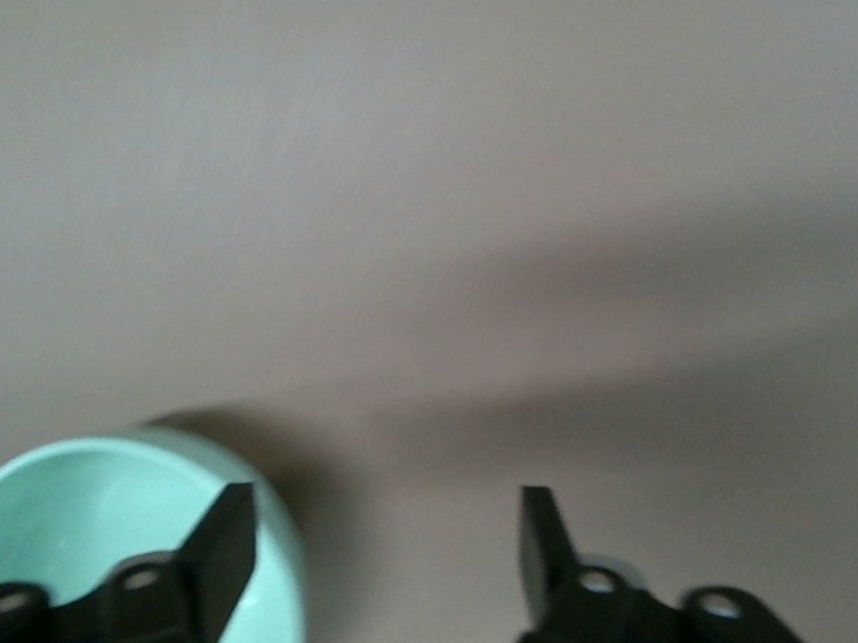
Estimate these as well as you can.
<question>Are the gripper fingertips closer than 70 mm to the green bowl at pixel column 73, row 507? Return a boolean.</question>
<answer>false</answer>
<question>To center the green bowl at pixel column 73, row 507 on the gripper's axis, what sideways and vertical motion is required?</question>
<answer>left: 140 mm and down: 47 mm</answer>
